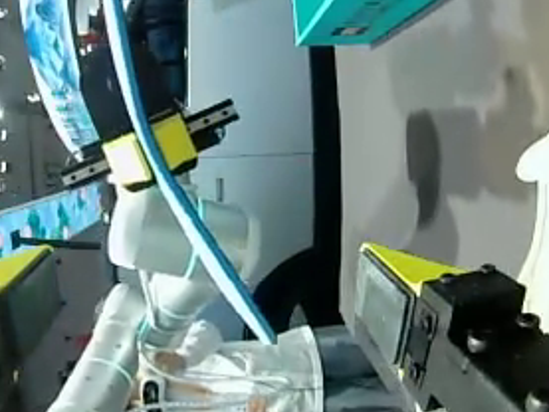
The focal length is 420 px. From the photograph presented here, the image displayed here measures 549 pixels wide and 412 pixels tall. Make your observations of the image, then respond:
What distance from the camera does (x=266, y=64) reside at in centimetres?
262.2

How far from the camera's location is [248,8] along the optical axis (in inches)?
100.07

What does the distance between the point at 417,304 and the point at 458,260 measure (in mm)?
443

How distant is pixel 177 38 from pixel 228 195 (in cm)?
110.9

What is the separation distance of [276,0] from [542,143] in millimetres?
2731

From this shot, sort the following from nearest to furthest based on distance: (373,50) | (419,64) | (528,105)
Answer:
(528,105) < (419,64) < (373,50)

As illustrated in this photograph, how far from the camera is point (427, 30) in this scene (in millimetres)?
499

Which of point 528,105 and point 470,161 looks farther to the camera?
point 470,161

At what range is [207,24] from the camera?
251.2 cm

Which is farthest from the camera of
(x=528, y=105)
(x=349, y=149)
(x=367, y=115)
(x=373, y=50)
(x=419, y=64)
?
(x=349, y=149)

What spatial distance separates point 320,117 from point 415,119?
2.211 meters

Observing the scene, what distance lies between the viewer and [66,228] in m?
6.520

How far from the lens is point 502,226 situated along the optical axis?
391mm

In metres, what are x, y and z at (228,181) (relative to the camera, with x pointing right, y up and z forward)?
(-0.292, 0.160, 2.695)

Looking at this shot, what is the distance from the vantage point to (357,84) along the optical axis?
0.836m

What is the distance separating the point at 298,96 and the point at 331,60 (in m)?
0.350

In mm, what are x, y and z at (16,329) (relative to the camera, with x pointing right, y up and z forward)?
(-56, -32, 81)

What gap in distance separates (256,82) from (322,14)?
86.46 inches

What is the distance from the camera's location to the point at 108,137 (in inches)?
11.62

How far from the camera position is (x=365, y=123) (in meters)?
0.816

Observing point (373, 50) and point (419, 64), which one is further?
point (373, 50)

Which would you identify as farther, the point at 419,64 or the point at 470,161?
the point at 419,64

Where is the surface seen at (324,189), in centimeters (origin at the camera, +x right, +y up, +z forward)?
(33.0, 10.6, 281.0)
